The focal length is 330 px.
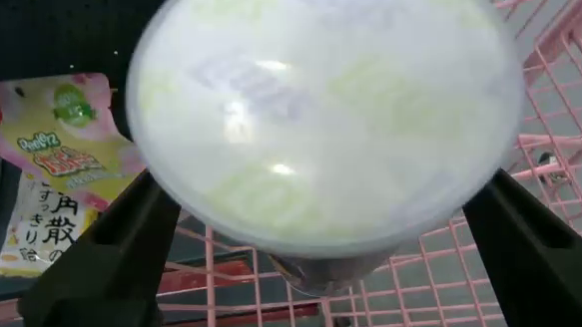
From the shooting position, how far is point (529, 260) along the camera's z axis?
0.253 ft

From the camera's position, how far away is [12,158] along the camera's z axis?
0.310 m

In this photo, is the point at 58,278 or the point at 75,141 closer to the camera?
the point at 58,278

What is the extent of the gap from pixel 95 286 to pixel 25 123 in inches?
11.30

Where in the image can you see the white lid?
(323,111)

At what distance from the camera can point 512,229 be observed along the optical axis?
0.273ft

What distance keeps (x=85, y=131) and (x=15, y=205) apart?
28.7 centimetres

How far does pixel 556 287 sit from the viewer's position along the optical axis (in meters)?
0.069

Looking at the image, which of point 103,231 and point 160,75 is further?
point 103,231

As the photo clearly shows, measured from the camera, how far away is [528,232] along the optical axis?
7.9cm

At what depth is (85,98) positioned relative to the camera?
9.61 inches

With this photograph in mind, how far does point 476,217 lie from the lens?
0.332ft

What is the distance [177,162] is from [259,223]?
17 millimetres

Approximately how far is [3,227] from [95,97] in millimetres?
363

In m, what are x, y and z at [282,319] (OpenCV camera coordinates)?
(-0.020, 0.345, 0.720)

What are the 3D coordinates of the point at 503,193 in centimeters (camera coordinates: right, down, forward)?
(6.0, 0.9, 9.1)

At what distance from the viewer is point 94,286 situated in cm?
6.6

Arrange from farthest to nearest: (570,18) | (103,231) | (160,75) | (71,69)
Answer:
(570,18) > (71,69) > (103,231) > (160,75)
